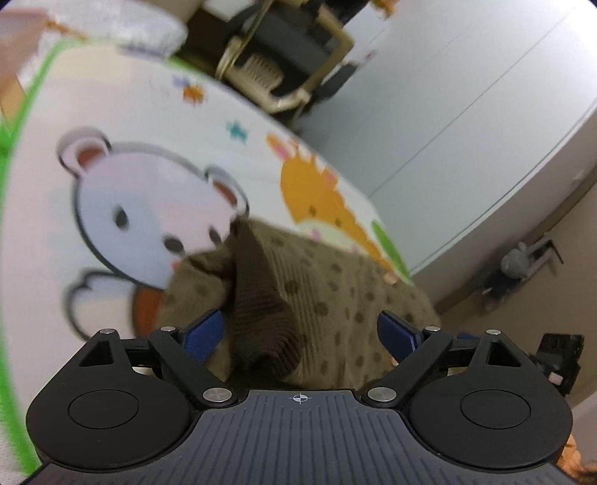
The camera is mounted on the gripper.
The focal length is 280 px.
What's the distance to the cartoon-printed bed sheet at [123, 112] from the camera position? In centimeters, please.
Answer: Somewhere near 25.1 centimeters.
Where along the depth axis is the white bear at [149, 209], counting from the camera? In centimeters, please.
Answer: Around 21.2 centimeters.
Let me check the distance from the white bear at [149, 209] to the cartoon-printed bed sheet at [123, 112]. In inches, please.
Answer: Estimated: 6.0 inches.
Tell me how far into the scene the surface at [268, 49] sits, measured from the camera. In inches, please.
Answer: Around 42.9 inches.
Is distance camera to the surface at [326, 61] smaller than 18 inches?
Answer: no
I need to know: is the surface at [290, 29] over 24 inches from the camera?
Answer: yes
